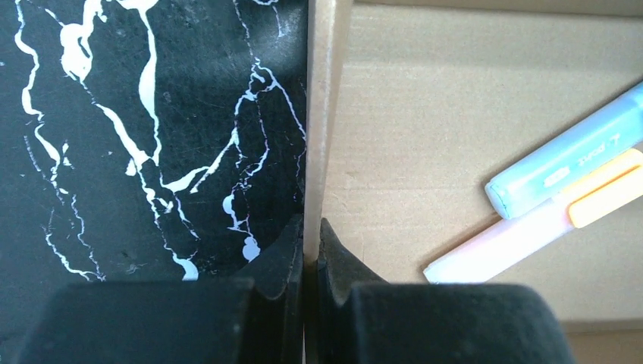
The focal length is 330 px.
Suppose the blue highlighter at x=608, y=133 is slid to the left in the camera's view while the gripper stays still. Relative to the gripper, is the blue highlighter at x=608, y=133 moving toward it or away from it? toward it
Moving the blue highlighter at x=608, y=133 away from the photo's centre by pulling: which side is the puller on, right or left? right
